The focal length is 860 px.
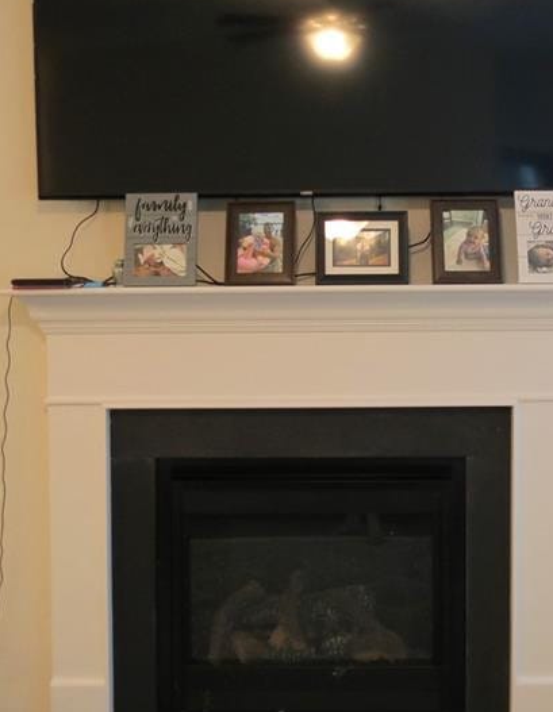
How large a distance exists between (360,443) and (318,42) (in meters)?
1.13

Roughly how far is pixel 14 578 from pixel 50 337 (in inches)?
28.6

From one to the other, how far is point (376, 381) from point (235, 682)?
0.98 m

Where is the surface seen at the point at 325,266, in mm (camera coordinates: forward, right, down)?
(2361, 135, -248)

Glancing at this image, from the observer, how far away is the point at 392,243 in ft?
7.76

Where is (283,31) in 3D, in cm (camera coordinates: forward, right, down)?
(233, 2, -90)

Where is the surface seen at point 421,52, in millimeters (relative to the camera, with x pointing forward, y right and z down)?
(2312, 399, -840)

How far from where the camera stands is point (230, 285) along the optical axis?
2.38m

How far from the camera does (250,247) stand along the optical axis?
7.86 ft

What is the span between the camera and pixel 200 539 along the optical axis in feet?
8.38

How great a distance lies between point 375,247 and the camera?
2370 millimetres

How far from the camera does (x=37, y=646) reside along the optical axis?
2.59 m

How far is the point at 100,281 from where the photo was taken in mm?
2495

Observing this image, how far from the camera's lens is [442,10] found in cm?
230

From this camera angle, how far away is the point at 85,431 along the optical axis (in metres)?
2.47

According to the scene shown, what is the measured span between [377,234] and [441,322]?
0.99 ft

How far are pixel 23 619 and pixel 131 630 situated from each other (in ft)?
1.07

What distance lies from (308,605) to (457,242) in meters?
1.15
